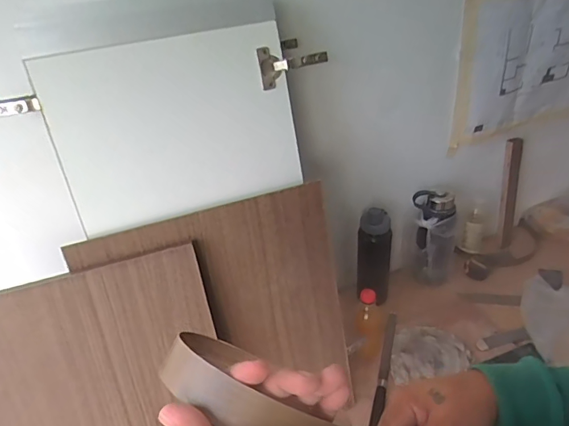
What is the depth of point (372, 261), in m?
0.977
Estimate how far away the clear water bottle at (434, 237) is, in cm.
103.8
